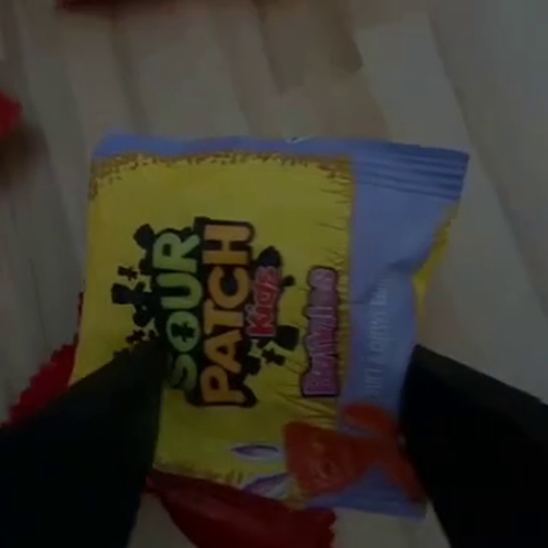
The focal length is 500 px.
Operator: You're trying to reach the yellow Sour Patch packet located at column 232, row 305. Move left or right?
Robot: Left
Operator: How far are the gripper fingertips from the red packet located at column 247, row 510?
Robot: Around 3.1 centimeters
